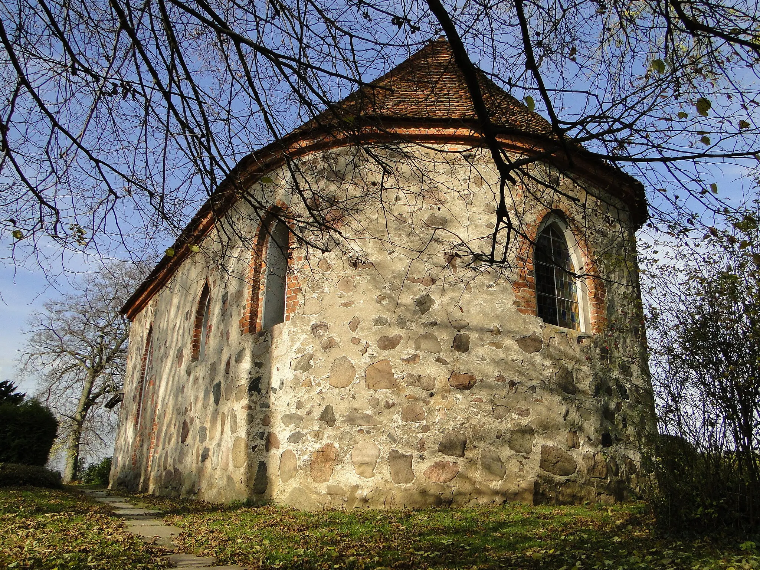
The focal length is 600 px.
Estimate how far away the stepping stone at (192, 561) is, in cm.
444.5
